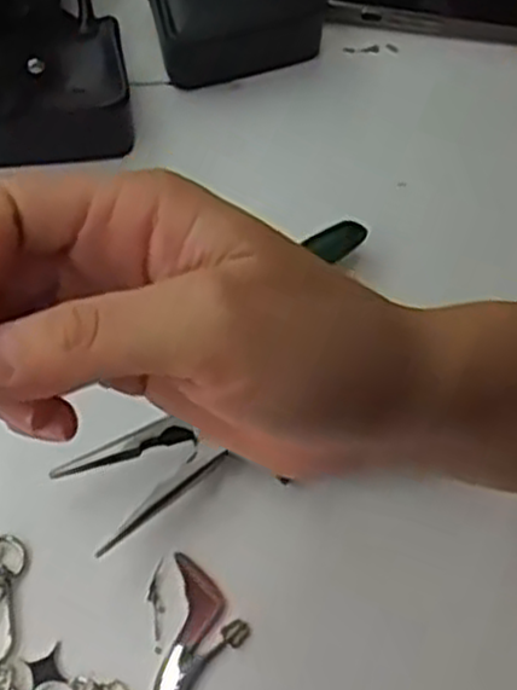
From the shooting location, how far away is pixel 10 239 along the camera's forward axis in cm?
20.2

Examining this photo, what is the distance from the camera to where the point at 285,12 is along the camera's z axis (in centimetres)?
41.1

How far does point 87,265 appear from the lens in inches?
8.58

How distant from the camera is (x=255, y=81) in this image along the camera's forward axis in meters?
0.426

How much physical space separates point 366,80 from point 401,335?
10.07 inches

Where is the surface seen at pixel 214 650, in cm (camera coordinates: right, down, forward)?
(-1.5, 9.6, 29.7)

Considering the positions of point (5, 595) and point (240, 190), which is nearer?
point (5, 595)

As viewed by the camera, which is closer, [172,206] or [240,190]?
[172,206]

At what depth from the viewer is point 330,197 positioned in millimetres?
468

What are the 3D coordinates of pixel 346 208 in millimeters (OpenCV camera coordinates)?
(46, -72, 474)

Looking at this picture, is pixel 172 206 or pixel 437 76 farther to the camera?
pixel 437 76

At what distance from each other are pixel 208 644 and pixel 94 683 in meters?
0.038

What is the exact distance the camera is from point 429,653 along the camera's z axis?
0.307m

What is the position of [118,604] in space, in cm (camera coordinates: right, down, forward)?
(-4.7, 8.6, 30.6)

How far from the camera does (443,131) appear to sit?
46.9cm

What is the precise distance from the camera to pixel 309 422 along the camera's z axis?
20.8 cm

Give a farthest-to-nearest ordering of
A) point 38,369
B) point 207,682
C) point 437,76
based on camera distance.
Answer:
point 437,76 → point 207,682 → point 38,369

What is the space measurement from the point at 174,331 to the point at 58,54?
240mm

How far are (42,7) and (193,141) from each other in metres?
0.095

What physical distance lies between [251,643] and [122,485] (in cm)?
6.7

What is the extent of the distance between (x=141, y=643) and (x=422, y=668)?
0.090 meters

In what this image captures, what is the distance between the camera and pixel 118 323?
0.627ft

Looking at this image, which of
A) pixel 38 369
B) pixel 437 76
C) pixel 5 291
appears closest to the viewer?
pixel 38 369
